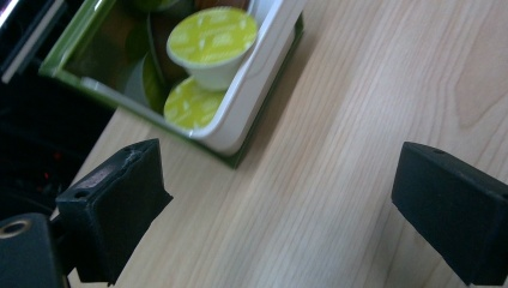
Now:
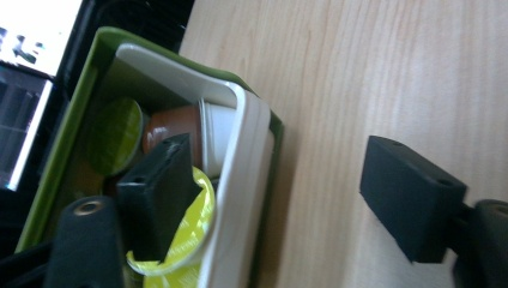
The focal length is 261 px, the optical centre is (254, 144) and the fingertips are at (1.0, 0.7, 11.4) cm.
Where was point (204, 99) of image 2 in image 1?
out of view
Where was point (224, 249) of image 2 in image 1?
[255, 70]
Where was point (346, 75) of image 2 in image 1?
out of view
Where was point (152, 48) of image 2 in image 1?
out of view
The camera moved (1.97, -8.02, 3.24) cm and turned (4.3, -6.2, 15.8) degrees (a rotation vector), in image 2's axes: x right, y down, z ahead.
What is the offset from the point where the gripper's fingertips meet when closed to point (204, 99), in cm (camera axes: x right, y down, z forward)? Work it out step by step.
Match in image 1: out of view, so can't triangulate
Depth by eye ≈ 16.5 cm
Right of the camera = (x − centre x) × depth / focal length = (204 − 254) × 16.5 / 261 = -3.2 cm
Down from the camera = (y − centre y) × depth / focal length = (99 − 144) × 16.5 / 261 = -2.8 cm
Offset = (right, down, depth) − fingertips = (-3.2, -2.8, 16.5) − (1.0, 0.7, 11.4) = (-4.2, -3.5, 5.1) cm
Between the fingers? no
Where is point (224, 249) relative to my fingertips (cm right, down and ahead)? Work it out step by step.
Match in image 1: (255, 70)
Lens distortion: small
Without the rotation = (255, 70) rotated by (-4.3, 6.2, -15.8) degrees = (265, 89)
Disparity in y = 89 − 249 = -160 px
Pixels from centre = 89 − 144 = -55 px
Depth = (focal length × move down − pixels from centre × move ahead) / disparity = (261 × (-8.02) − (-55) × 3.24) / (-160) = (-2093.22 − (-178.2)) / (-160) = -1915.02 / (-160) = 12.0 cm
Right of the camera = (x − centre x) × depth / focal length = (224 − 254) × 12.0 / 261 = -1.4 cm
Down from the camera = (y − centre y) × depth / focal length = (249 − 144) × 12.0 / 261 = 4.8 cm
Offset = (right, down, depth) − fingertips = (-1.4, 4.8, 12.0) − (1.0, 0.7, 11.4) = (-2.4, 4.1, 0.6) cm
Between the fingers? no
